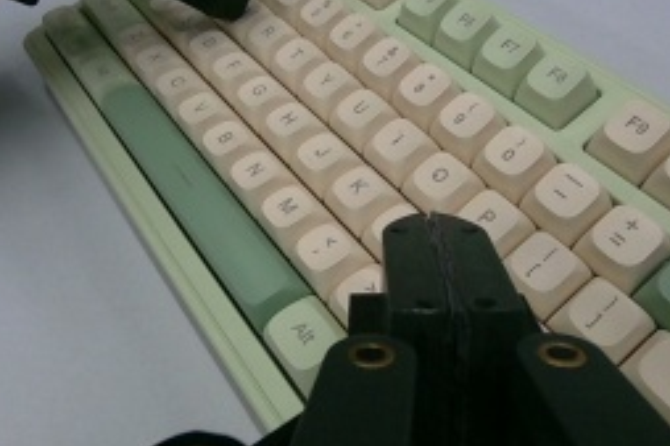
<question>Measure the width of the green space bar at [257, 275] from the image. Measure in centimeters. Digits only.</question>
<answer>1.8</answer>
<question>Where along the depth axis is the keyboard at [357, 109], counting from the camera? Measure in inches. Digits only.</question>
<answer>7.1</answer>
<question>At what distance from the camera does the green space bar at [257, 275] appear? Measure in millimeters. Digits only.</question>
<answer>156</answer>
